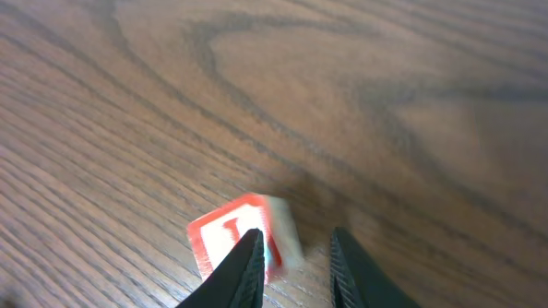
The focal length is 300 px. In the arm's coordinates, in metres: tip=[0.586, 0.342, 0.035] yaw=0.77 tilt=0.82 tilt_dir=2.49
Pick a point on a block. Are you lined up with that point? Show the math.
Block: pixel (256, 211)
Where the gripper would land if lowered vertically: (305, 252)
Offset right in the image ≈ -0.020 m
Offset up in the image ≈ 0.017 m
Image right, in the arm's axes = (cos(yaw), sin(yaw)) = (cos(0.77), sin(0.77)) = (0.718, 0.696)
Image up, in the arm's axes = (-sin(yaw), cos(yaw)) = (-0.696, 0.718)
Move = offset right × image right + offset up × image up = -0.020 × (0.718, 0.696) + 0.017 × (-0.696, 0.718) = (-0.026, -0.002) m
Target = tip + move = (0.586, 0.342) + (-0.026, -0.002) = (0.560, 0.340) m
Distance to move = √((-0.026)² + (-0.002)²) = 0.026 m
Lined up (within 0.02 m)? 0.026 ≥ 0.02, so no
